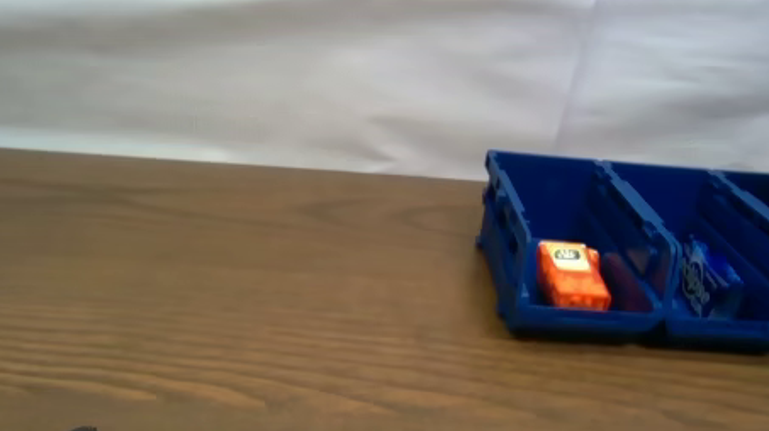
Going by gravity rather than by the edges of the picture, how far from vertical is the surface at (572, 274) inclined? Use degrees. About 76°.
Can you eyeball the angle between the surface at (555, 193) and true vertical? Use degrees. About 4°.
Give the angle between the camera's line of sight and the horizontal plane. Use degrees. About 27°.
